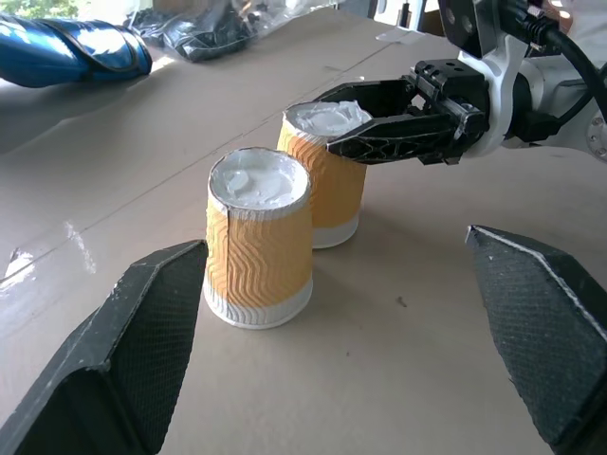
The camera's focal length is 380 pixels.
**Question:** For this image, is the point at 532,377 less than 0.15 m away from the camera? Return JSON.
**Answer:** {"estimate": true}

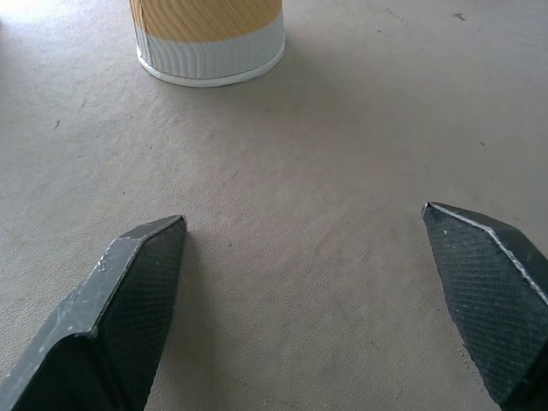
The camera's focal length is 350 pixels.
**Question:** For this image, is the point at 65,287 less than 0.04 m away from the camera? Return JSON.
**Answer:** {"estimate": false}

